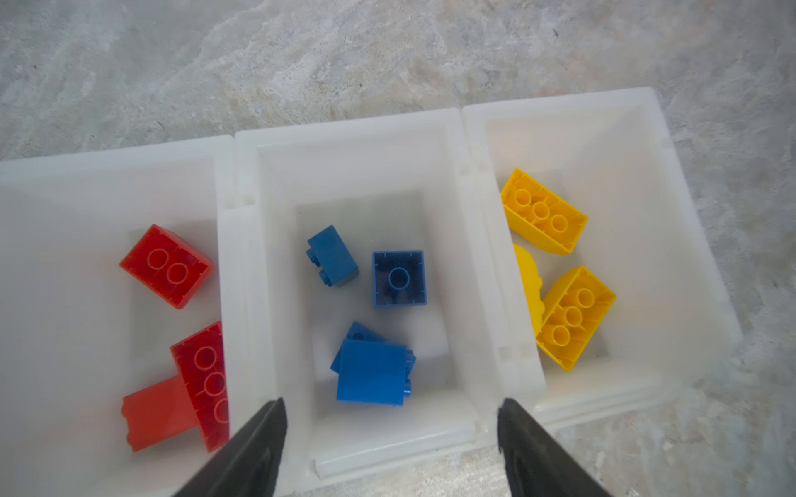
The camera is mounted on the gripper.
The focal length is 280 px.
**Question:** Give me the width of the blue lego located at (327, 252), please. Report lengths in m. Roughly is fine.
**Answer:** 0.02 meters

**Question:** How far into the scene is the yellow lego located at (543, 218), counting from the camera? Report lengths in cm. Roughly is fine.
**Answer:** 20 centimeters

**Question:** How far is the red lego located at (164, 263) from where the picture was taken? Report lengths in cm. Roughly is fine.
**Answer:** 18 centimeters

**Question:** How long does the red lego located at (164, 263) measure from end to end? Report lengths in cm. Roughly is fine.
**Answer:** 5 centimeters

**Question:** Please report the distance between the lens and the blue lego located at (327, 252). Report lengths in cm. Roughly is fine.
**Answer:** 18 centimeters

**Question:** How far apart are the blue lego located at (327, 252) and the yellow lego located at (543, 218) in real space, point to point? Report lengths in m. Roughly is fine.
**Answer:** 0.15 meters

